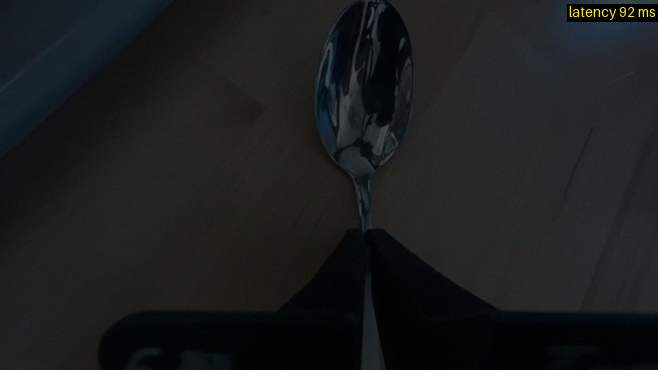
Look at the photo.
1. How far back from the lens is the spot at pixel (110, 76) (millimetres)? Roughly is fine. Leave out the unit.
85
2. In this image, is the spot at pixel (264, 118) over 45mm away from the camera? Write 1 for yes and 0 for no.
1
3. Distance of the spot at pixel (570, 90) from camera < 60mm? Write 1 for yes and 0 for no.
0
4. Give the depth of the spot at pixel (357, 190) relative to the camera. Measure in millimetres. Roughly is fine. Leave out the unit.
96
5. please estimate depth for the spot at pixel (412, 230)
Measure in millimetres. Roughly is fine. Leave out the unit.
97
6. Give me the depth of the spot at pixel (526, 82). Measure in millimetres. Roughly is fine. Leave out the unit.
109
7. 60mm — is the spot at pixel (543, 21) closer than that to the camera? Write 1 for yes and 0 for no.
0
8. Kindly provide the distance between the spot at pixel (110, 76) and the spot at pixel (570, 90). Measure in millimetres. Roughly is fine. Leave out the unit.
140
